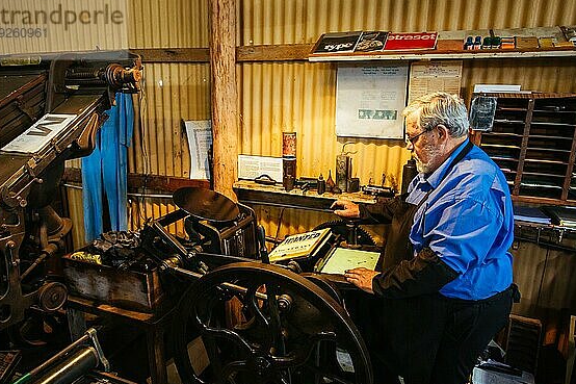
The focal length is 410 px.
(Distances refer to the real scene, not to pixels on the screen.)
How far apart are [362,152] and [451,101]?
1.20 meters

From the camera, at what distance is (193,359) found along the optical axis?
2548 mm

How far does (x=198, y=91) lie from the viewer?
332cm

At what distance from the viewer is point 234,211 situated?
7.59 feet

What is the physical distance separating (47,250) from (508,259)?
2480 millimetres

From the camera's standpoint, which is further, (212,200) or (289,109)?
(289,109)

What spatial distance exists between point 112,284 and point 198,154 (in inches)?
57.9

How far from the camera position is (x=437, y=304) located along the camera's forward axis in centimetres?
174

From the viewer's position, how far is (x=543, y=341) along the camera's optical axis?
106 inches

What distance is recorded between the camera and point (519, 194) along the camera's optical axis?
224 centimetres

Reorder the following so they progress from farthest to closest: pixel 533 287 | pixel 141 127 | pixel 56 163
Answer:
1. pixel 141 127
2. pixel 533 287
3. pixel 56 163

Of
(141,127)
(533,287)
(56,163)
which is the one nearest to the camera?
(56,163)

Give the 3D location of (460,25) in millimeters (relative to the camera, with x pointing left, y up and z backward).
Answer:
(-1046, 1012, -2514)

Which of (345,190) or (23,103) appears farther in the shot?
(345,190)

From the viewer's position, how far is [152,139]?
11.6 feet

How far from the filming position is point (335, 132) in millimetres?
2919

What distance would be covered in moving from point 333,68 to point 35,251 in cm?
224

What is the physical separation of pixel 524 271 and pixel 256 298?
1866mm

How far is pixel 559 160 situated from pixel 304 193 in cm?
147

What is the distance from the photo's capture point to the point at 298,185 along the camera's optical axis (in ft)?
9.63

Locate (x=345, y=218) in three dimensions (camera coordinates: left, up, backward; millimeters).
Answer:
(-338, -153, -2420)

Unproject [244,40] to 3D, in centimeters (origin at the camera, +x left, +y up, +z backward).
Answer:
(32, 113, -305)

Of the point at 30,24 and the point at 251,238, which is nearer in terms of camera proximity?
the point at 251,238
